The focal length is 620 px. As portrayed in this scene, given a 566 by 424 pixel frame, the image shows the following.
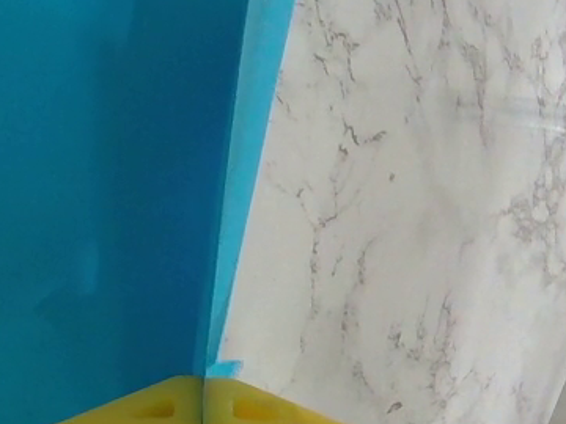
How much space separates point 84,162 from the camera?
0.404 ft

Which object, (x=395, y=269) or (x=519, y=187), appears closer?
(x=395, y=269)

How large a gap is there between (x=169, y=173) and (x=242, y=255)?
4.6cm

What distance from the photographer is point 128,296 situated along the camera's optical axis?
5.52 inches

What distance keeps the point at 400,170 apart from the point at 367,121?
0.037 metres

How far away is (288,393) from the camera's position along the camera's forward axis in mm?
223

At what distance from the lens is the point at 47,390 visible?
12.8 cm

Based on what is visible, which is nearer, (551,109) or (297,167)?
(297,167)

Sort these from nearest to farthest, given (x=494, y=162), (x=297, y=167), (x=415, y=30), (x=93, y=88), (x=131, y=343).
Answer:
(x=93, y=88), (x=131, y=343), (x=297, y=167), (x=415, y=30), (x=494, y=162)

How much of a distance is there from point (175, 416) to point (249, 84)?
0.103 meters

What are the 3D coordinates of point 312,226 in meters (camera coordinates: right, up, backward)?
(0.009, -0.005, -0.206)

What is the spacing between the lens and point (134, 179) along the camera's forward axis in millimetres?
135

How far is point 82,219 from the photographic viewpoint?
4.96 inches

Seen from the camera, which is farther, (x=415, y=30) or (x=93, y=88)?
(x=415, y=30)

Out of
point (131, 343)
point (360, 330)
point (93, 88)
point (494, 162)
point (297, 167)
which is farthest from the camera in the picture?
point (494, 162)

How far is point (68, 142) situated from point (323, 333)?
13.9 centimetres

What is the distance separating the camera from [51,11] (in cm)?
11.0

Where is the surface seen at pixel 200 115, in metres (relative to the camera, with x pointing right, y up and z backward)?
(-0.020, 0.023, -0.146)

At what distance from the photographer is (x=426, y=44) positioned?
237mm

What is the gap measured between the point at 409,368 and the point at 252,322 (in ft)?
0.470

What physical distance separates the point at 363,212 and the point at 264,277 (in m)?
0.057

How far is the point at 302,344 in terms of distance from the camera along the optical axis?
22.2 cm

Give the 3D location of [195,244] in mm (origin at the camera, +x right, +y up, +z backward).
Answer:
(-22, -8, -154)
